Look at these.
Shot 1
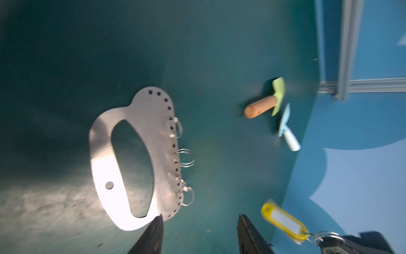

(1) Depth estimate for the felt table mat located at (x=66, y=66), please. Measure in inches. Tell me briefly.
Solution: Somewhere near 3.7 inches.
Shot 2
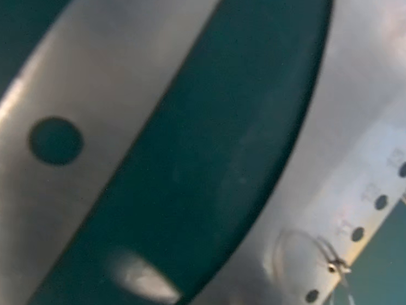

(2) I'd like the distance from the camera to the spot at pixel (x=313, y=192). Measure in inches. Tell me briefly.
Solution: Roughly 3.2 inches.
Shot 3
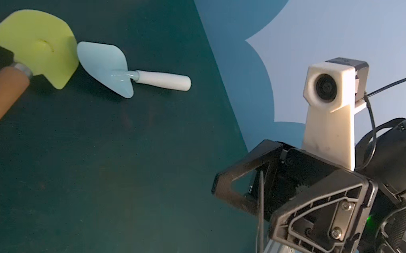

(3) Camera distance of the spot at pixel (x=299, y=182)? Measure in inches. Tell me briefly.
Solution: 8.4 inches.
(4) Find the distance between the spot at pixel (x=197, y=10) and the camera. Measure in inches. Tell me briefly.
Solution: 26.4 inches or so.
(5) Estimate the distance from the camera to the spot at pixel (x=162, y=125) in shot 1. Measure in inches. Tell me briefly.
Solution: I'd say 5.9 inches.
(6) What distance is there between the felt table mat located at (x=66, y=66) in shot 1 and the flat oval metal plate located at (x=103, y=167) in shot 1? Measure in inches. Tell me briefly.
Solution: Best guess: 2.9 inches.
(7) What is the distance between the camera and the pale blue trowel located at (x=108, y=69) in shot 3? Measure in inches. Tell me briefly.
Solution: Approximately 15.3 inches.
